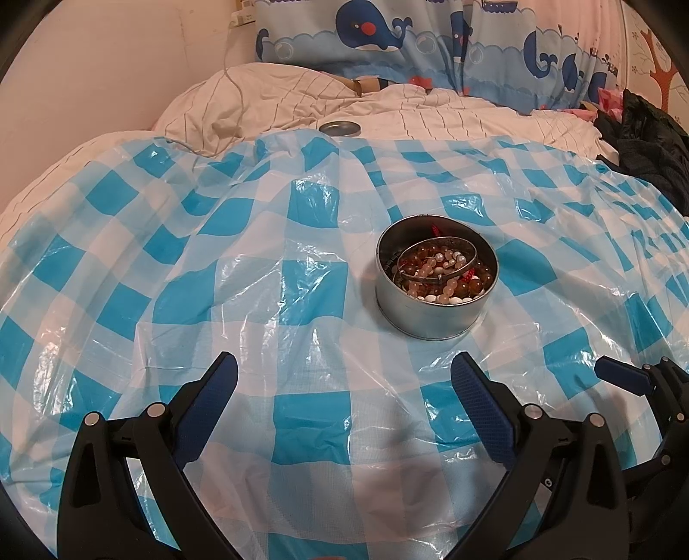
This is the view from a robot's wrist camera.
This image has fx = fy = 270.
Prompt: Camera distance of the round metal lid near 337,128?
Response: 563mm

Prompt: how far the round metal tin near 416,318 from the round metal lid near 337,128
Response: 549mm

